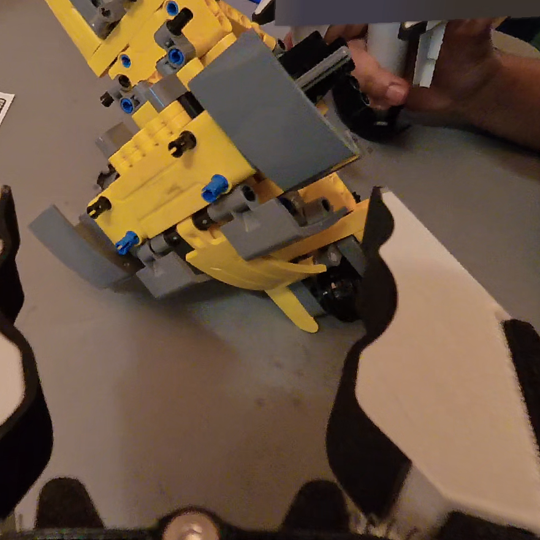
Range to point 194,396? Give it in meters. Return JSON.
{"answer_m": 0.205}

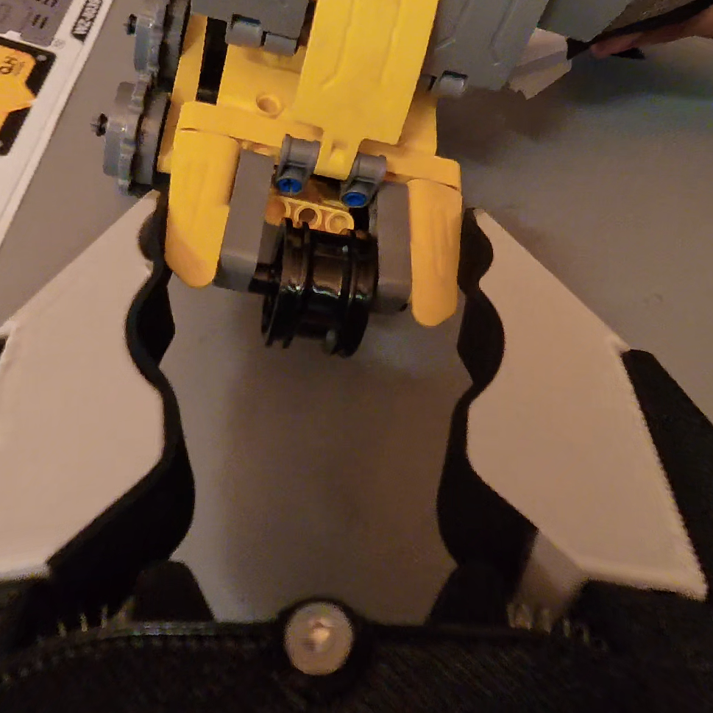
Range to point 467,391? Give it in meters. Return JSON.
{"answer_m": 0.210}

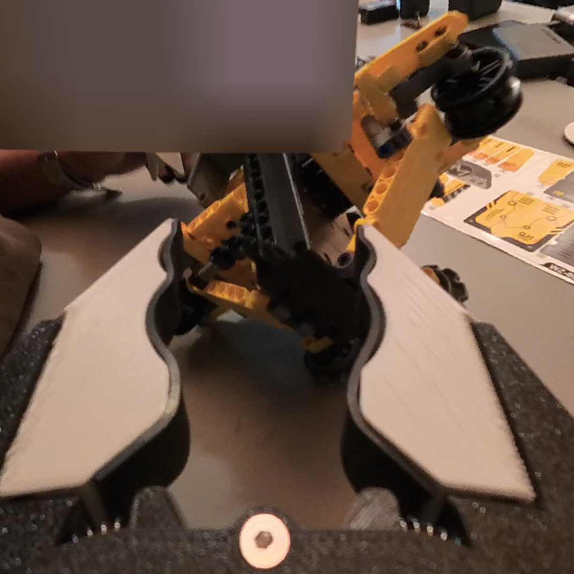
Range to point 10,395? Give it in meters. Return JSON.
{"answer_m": 0.074}

